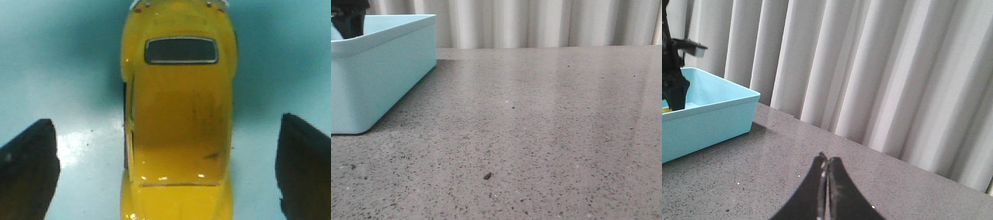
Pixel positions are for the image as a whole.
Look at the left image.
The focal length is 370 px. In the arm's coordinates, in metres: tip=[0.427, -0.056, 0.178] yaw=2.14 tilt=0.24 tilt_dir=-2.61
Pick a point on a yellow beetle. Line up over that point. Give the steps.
Yellow beetle: at (177, 125)
Spot straight below the gripper: (163, 154)
Gap right in the image ≈ 0.004 m
Gap up in the image ≈ 0.010 m
Image right, in the arm's axes = (cos(yaw), sin(yaw)) = (cos(2.14), sin(2.14)) = (-0.539, 0.842)
Image up, in the arm's axes = (-sin(yaw), cos(yaw)) = (-0.842, -0.539)
Move = gap right * image right + gap up * image up = 0.004 * (-0.539, 0.842) + 0.010 * (-0.842, -0.539) = (-0.011, -0.002) m
New position = tip + move = (0.427, -0.056) + (-0.011, -0.002) = (0.416, -0.058) m
Distance to move = sqrt((-0.011)^2 + (-0.002)^2) = 0.011 m
Lined up to begin with (within 0.02 m)? 0.011 < 0.02, so yes
